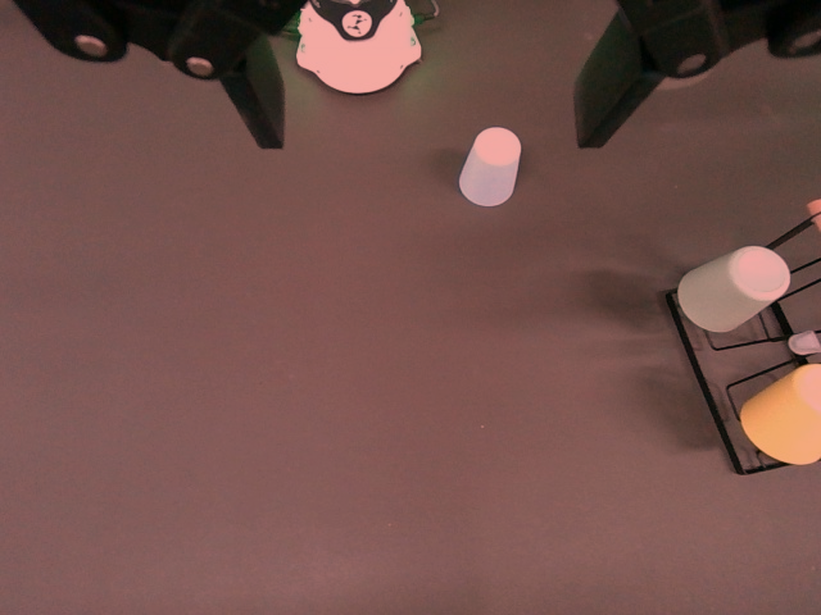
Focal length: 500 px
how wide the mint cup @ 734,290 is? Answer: approx. 70mm
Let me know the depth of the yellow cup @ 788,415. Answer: approx. 458mm
